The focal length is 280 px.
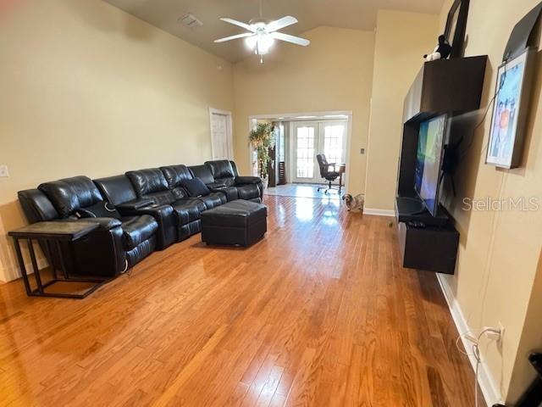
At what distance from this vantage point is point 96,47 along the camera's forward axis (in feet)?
11.9

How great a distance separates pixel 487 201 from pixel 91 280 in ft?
11.2

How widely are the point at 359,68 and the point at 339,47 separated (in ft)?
1.98

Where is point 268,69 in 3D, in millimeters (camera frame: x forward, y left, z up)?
(6469, 70, 3134)

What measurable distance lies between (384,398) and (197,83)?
5892mm

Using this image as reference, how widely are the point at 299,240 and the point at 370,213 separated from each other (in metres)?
2.08

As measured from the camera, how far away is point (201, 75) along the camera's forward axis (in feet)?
19.0

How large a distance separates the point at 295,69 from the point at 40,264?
5.76 m

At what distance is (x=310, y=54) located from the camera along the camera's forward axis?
19.6 ft

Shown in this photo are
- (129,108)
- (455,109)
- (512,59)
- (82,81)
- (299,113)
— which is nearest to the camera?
(512,59)

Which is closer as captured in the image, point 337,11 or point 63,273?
point 63,273

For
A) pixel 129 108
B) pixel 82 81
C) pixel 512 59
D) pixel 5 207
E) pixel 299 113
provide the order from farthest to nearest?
pixel 299 113 → pixel 129 108 → pixel 82 81 → pixel 5 207 → pixel 512 59

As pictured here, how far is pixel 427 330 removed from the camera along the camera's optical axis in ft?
6.62

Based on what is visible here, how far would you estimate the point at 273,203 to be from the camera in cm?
630

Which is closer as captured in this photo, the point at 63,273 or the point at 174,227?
the point at 63,273

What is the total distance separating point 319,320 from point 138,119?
4002 mm

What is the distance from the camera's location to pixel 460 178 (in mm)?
2258

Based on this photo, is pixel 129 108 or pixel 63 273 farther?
pixel 129 108

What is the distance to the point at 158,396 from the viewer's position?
4.94 feet

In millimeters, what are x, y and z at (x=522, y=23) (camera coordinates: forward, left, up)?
(1371, -1255, 896)

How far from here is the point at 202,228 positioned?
3.63 meters

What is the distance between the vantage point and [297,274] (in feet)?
9.46

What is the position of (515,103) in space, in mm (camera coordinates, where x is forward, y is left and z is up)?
(1363, -1210, 493)
